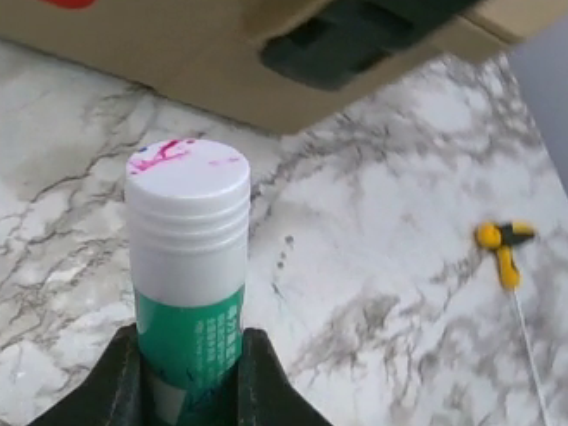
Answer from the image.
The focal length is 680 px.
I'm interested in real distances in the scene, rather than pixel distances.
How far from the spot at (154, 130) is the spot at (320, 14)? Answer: 5.7 in.
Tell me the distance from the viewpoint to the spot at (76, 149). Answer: 14.1 in.
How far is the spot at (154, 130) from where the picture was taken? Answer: 15.5 in.
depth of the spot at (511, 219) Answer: 24.2 in.
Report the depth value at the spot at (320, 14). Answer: 11.2 in.
